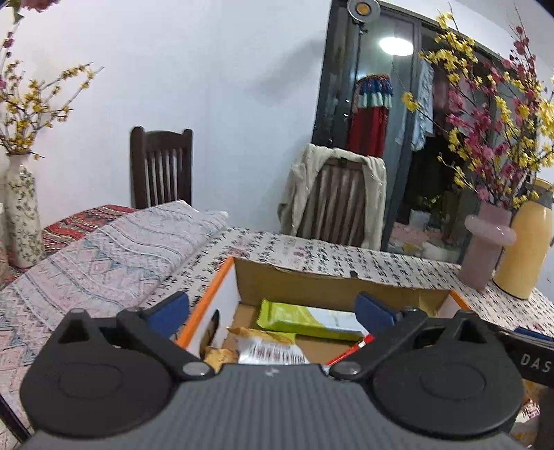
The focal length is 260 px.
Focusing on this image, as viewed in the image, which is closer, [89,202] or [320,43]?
[89,202]

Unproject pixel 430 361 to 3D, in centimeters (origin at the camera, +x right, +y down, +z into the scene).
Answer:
(4.4, 3.6, 5.5)

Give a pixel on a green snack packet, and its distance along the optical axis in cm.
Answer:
(291, 317), 30.6 cm

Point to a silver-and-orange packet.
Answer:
(270,350)

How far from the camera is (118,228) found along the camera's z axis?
44.4 cm

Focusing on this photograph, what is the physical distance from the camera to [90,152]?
552mm

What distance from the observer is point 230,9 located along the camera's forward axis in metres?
1.113

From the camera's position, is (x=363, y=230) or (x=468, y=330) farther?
(x=363, y=230)

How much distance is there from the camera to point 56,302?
24.2 cm

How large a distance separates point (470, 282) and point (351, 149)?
1076 millimetres

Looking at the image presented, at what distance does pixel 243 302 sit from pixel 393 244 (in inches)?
113.06

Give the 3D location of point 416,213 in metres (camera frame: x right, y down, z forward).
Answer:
(2.047, -0.241, 3.288)

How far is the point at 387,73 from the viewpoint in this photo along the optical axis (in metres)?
1.721

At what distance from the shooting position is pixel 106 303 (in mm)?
265

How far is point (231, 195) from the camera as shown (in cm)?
185.7

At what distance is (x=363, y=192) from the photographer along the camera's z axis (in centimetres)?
130.1

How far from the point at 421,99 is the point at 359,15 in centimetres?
136.5

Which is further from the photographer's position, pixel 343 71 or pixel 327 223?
pixel 343 71

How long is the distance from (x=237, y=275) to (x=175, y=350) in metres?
0.272
